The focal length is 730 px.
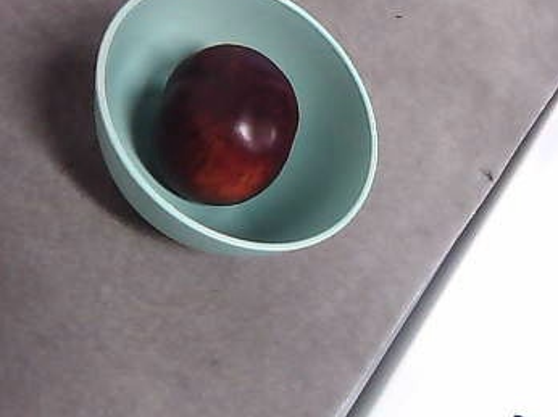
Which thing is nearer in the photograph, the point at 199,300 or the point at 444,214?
the point at 199,300

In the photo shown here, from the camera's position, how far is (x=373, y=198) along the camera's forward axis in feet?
1.259

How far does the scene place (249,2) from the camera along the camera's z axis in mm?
328

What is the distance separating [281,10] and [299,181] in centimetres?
7.5

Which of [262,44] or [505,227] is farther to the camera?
[505,227]

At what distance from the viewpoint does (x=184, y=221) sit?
27.3 cm

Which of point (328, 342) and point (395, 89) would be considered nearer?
point (328, 342)

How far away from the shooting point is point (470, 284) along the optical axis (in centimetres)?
39.2

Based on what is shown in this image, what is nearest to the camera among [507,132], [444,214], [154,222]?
[154,222]

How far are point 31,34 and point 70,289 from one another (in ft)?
0.373

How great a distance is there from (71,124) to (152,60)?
0.046 meters

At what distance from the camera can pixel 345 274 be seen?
359mm

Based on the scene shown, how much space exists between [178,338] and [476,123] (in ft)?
0.766

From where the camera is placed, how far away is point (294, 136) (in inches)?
12.61

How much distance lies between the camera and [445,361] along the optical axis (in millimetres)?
367

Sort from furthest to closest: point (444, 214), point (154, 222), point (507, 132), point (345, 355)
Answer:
point (507, 132) → point (444, 214) → point (345, 355) → point (154, 222)

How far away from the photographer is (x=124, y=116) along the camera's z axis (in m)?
0.332

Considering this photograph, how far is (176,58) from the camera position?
1.131 ft

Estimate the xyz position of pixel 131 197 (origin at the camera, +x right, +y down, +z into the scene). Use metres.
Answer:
(-0.058, -0.004, 0.293)

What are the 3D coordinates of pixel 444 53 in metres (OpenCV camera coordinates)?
(0.100, -0.093, 0.447)

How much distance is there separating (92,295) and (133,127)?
0.080 metres

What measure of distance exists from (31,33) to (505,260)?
269mm

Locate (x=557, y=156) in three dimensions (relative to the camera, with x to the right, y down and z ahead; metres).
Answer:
(0.177, -0.033, 0.462)
